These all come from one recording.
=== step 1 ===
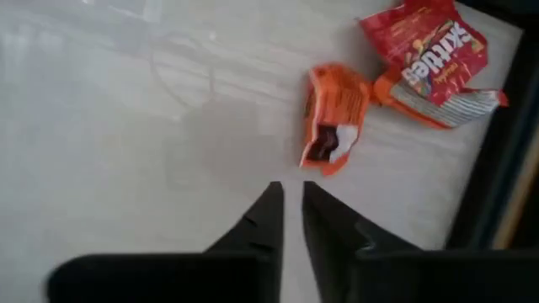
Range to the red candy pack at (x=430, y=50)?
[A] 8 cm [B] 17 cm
B
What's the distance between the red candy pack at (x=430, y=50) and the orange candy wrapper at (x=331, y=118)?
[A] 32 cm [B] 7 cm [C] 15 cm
B
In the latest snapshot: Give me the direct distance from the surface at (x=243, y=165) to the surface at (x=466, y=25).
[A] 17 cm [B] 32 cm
A
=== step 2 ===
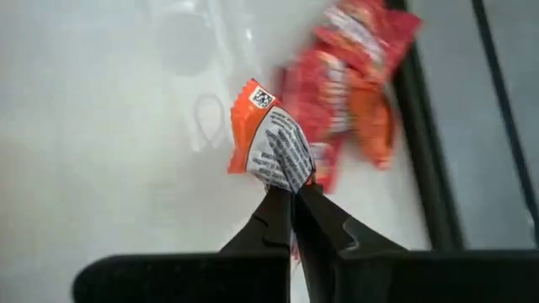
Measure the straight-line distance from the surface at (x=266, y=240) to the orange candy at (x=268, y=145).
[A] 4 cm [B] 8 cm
A
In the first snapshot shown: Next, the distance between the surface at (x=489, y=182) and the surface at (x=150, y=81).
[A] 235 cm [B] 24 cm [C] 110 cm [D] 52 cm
B
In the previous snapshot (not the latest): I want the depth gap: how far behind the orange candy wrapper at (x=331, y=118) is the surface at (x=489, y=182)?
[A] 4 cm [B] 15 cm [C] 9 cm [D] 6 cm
A
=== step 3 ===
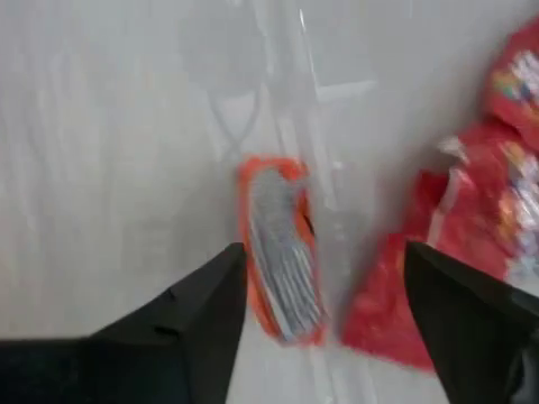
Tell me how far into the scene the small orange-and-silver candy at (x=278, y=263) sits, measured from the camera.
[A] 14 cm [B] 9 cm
A
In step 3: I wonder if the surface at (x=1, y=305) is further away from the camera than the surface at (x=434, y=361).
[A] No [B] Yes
B
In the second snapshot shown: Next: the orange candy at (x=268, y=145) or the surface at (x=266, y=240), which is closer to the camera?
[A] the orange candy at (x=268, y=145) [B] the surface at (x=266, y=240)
B
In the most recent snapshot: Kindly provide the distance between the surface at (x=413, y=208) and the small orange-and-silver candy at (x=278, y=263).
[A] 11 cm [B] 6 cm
B
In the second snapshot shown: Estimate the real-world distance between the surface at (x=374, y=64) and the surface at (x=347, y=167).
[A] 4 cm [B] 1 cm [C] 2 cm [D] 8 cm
D
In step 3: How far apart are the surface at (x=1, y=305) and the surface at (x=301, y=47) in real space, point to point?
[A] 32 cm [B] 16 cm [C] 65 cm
B
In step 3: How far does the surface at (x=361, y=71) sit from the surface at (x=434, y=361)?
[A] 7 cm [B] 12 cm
B
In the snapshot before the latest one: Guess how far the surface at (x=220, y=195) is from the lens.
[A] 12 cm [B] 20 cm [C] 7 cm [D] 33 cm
B
